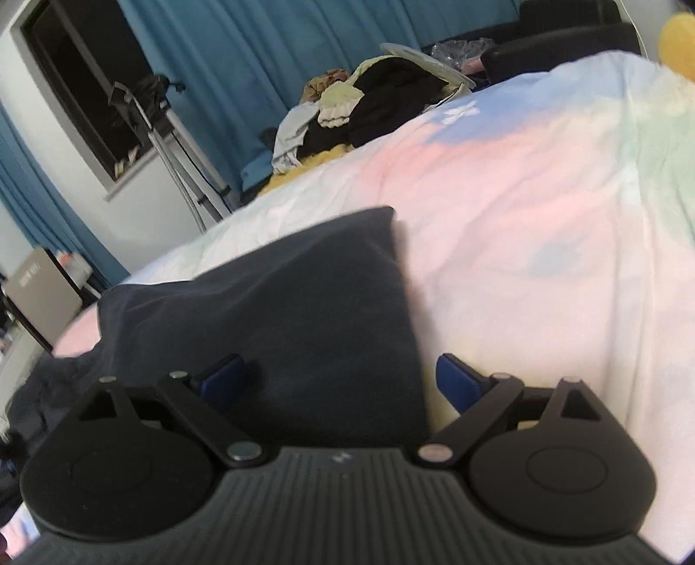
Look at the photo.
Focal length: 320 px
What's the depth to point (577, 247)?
Roughly 17.5cm
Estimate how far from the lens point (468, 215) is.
Roughly 25.0cm
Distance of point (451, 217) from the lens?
Roughly 25.8cm
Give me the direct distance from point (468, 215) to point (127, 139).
Roughly 186.2cm
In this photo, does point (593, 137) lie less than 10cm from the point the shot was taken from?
Nope
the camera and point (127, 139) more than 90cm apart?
Yep
